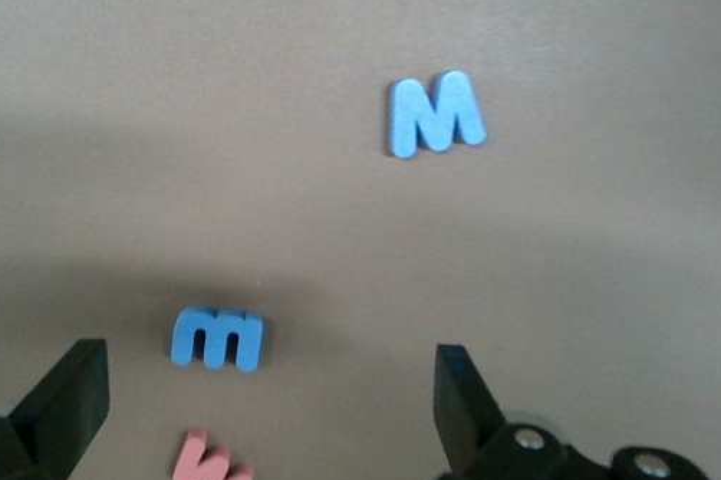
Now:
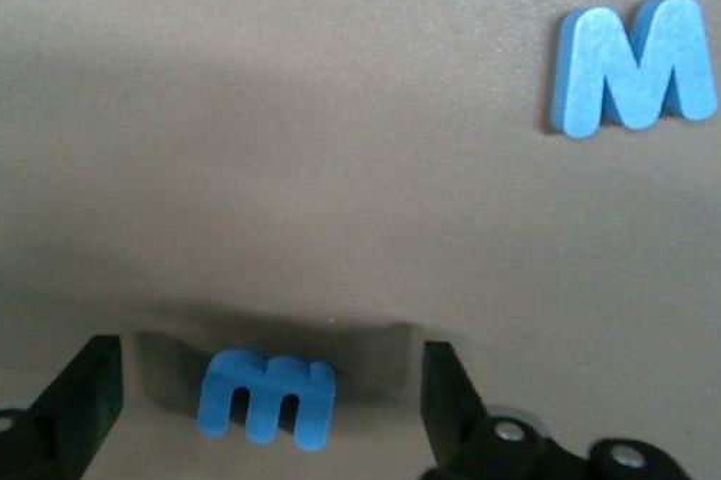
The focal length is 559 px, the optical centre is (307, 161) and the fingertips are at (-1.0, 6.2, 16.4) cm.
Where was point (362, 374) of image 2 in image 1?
[279, 317]
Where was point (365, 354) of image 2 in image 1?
[280, 303]
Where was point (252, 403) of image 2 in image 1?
[207, 340]
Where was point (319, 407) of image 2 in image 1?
[252, 340]
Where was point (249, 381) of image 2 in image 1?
[205, 324]
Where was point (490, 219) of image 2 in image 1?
[356, 211]
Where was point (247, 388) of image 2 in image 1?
[204, 329]
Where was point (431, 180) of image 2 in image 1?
[318, 187]
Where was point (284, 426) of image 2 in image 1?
[229, 355]
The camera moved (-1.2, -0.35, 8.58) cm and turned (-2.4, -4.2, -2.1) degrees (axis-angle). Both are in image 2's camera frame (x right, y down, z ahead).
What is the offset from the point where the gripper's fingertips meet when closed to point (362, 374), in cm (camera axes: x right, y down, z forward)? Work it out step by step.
In image 1: (279, 317)
Lens distortion: small
With the camera's turn undone = (279, 317) rotated by (2.4, 4.2, 2.1) degrees = (315, 291)
Shift in y = 291 − 374 = -83 px
Pixels from centre = 291 − 161 = 130 px
Depth = (focal length × move down − pixels from centre × move ahead) / shift = (559 × (-0.35) − 130 × 8.58) / (-83) = (-195.65 − 1115.4) / (-83) = -1311.05 / (-83) = 15.8 cm
Right of the camera = (x − centre x) × depth / focal length = (362 − 307) × 15.8 / 559 = 1.6 cm
Down from the camera = (y − centre y) × depth / focal length = (374 − 161) × 15.8 / 559 = 6.0 cm
Offset = (right, down, depth) − fingertips = (1.6, 6.0, 15.8) − (-1.0, 6.2, 16.4) = (2.6, -0.2, -0.6) cm
Between the fingers? maybe
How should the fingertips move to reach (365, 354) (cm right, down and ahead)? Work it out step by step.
In image 1: (280, 303)
Lens distortion: small
With the camera's turn undone = (280, 303) rotated by (2.4, 4.2, 2.1) degrees = (316, 278)
Shift in y = 278 − 354 = -76 px
Pixels from centre = 278 − 161 = 117 px
Depth = (focal length × move down − pixels from centre × move ahead) / shift = (559 × (-0.35) − 117 × 8.58) / (-76) = (-195.65 − 1003.86) / (-76) = -1199.51 / (-76) = 15.8 cm
Right of the camera = (x − centre x) × depth / focal length = (365 − 307) × 15.8 / 559 = 1.6 cm
Down from the camera = (y − centre y) × depth / focal length = (354 − 161) × 15.8 / 559 = 5.5 cm
Offset = (right, down, depth) − fingertips = (1.6, 5.5, 15.8) − (-1.0, 6.2, 16.4) = (2.6, -0.7, -0.6) cm
Between the fingers? maybe
